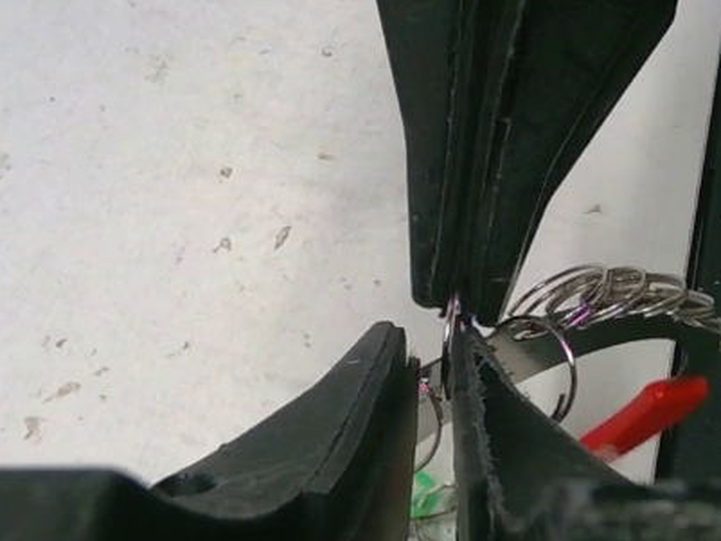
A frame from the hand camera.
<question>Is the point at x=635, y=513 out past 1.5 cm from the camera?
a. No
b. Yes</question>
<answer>b</answer>
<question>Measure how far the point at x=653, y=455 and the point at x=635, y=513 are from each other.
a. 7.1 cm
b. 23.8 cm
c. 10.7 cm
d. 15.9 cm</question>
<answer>b</answer>
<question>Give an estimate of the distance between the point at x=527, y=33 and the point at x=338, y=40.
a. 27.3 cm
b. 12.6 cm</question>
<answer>a</answer>
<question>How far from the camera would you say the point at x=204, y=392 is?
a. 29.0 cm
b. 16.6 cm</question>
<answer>a</answer>
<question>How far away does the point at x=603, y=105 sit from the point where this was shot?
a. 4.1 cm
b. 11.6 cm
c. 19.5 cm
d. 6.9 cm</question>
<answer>b</answer>
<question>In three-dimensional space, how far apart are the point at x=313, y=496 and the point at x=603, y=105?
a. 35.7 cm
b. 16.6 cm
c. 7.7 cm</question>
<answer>c</answer>
